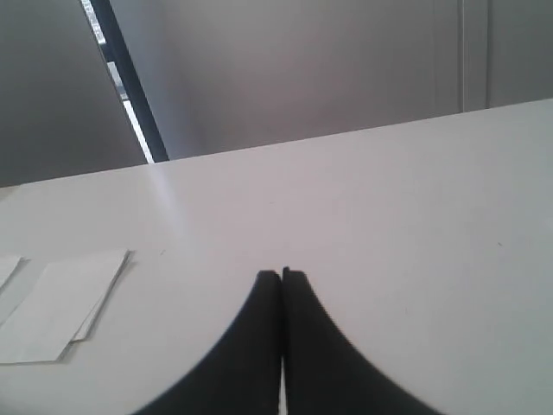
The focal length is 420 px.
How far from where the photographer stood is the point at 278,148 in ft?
2.500

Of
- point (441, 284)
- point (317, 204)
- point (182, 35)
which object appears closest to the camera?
point (441, 284)

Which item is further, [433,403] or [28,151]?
[28,151]

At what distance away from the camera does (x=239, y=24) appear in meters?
0.909

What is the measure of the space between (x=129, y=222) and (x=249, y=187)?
180 mm

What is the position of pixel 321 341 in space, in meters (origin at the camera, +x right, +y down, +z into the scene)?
(0.009, 0.029, 0.080)

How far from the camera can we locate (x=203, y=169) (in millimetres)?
740

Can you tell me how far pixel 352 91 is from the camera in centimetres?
95.3

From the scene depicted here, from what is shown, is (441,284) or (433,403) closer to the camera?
(433,403)

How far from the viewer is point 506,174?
51.9 cm

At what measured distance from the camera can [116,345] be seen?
393mm

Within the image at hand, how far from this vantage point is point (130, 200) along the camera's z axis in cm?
68.3

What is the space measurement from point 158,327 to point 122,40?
2.440 feet

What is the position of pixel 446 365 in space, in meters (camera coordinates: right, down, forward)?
(0.120, 0.124, 0.301)

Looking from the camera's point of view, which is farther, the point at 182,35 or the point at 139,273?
the point at 182,35

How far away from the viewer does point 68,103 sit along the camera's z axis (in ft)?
3.228

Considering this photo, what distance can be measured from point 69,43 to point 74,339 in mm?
732

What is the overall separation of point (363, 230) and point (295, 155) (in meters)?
0.273

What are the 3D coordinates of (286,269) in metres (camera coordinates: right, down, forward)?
(0.012, 0.083, 0.436)

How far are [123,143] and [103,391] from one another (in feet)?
2.493

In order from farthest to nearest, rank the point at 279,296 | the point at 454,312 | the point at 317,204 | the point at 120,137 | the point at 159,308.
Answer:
the point at 120,137 → the point at 317,204 → the point at 159,308 → the point at 454,312 → the point at 279,296

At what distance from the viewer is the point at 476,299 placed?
34.9cm

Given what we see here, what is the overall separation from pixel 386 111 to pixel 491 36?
0.812 ft
